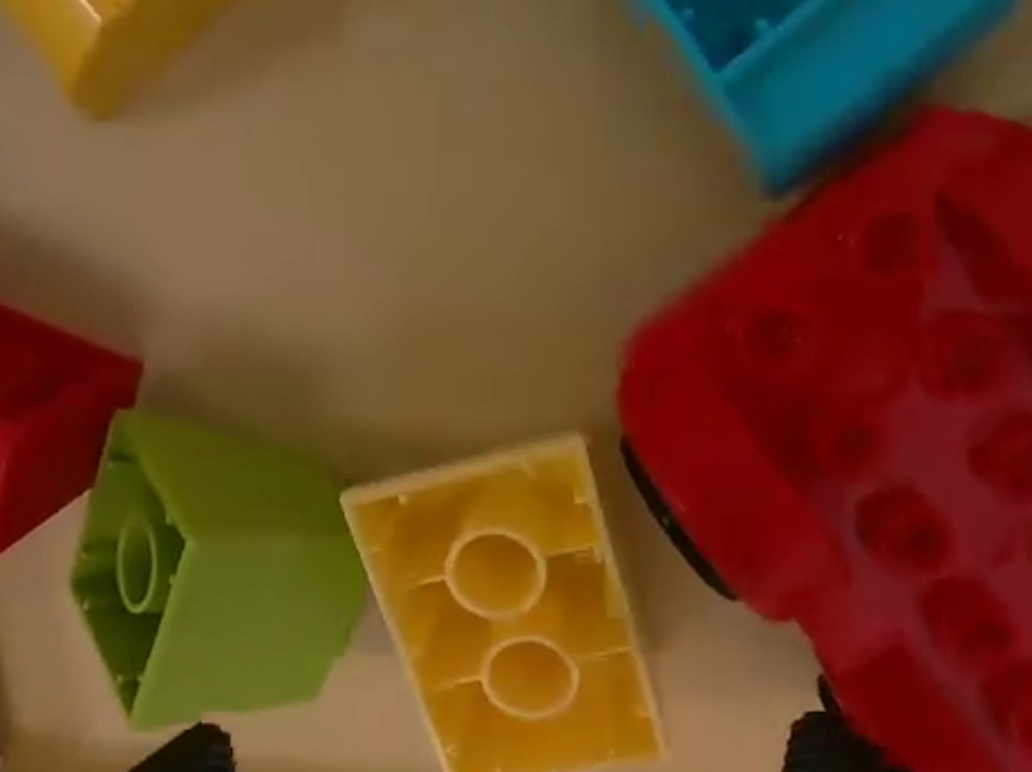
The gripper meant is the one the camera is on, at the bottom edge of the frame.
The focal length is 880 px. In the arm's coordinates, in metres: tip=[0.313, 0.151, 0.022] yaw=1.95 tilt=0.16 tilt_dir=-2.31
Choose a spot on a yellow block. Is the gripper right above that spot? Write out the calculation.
Yellow block: pixel (484, 553)
Going straight down, the gripper lands at: (525, 641)
Gap right in the image ≈ -0.006 m
Gap up in the image ≈ 0.012 m
Image right, in the arm's axes = (cos(yaw), sin(yaw)) = (cos(1.95), sin(1.95)) = (-0.370, 0.929)
Image up, in the arm's axes = (-sin(yaw), cos(yaw)) = (-0.929, -0.370)
Move = gap right × image right + gap up × image up = -0.006 × (-0.370, 0.929) + 0.012 × (-0.929, -0.370) = (-0.009, -0.010) m
New position = tip + move = (0.313, 0.151) + (-0.009, -0.010) = (0.304, 0.141) m
Length of the move = √((-0.009)² + (-0.010)²) = 0.013 m
Lined up (within 0.02 m)? 0.013 < 0.02, so yes
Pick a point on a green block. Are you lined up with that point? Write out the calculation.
Green block: pixel (216, 582)
Going straight down, the gripper lands at: (525, 641)
Gap right in the image ≈ -0.040 m
Gap up in the image ≈ 0.011 m
Image right, in the arm's axes = (cos(yaw), sin(yaw)) = (cos(1.95), sin(1.95)) = (-0.370, 0.929)
Image up, in the arm's axes = (-sin(yaw), cos(yaw)) = (-0.929, -0.370)
Move = gap right × image right + gap up × image up = -0.040 × (-0.370, 0.929) + 0.011 × (-0.929, -0.370) = (0.005, -0.041) m
New position = tip + move = (0.313, 0.151) + (0.005, -0.041) = (0.318, 0.110) m
Length of the move = √(0.005² + (-0.041)²) = 0.041 m
Lined up (within 0.02 m)? 0.041 ≥ 0.02, so no
